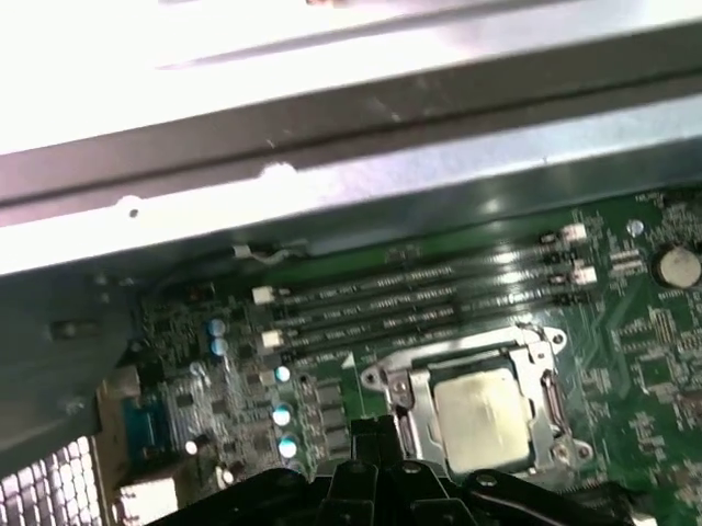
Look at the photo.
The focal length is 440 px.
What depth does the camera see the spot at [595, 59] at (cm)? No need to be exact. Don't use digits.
seven centimetres
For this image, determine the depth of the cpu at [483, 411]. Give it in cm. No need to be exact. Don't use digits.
twenty centimetres
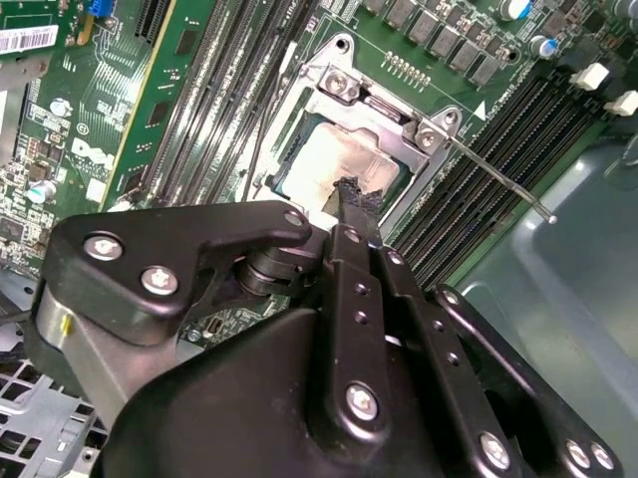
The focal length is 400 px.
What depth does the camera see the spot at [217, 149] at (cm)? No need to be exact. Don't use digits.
eighteen centimetres
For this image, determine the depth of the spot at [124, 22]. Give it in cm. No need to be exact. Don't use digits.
fifteen centimetres
